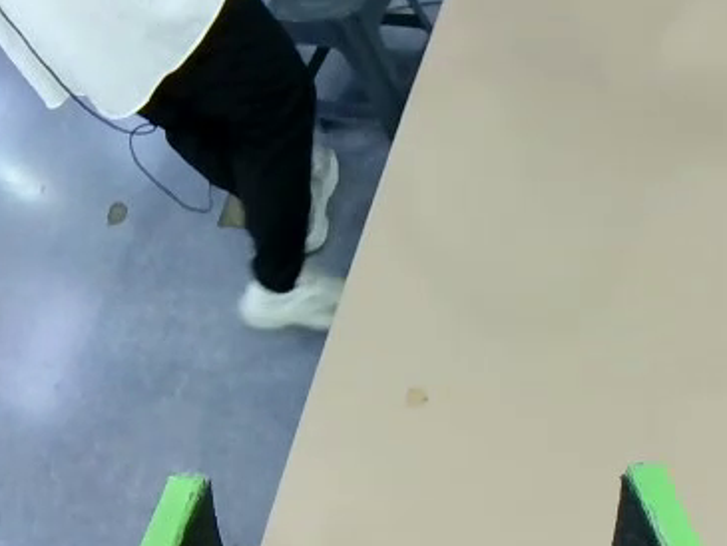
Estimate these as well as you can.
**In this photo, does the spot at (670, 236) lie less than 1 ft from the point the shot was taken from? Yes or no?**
No

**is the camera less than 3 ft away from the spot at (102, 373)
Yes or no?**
No

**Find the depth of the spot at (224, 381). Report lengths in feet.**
Approximately 5.8 ft

